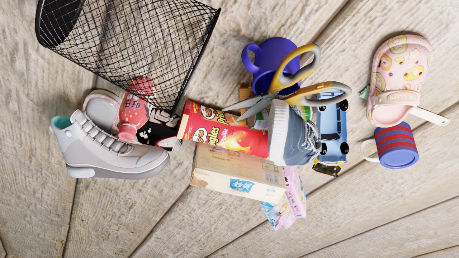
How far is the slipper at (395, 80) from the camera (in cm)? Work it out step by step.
Edge pixels: (407, 34), (384, 127)
True size across the view: about 16.9 cm
Apparent size = sqrt((407 - 384)^2 + (127 - 34)^2) = 96 px
Focal length: about 330 px
Depth = focal length * true size / apparent size = 330 * 16.9 / 96 = 58.1 cm
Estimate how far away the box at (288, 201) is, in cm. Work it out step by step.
Edge pixels: (285, 166), (285, 229)
True size across the view: about 17.0 cm
Apparent size = 229 - 166 = 63 px
Depth = focal length * true size / apparent size = 330 * 17.0 / 63 = 89.0 cm
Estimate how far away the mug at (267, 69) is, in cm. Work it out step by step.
Edge pixels: (242, 61), (299, 61)
True size across the view: about 10.0 cm
Apparent size = 299 - 242 = 57 px
Depth = focal length * true size / apparent size = 330 * 10.0 / 57 = 57.9 cm
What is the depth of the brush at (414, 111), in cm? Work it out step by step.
Edge pixels: (361, 90), (445, 125)
True size across the view: about 18.5 cm
Apparent size = sqrt((445 - 361)^2 + (125 - 90)^2) = 91 px
Depth = focal length * true size / apparent size = 330 * 18.5 / 91 = 67.1 cm
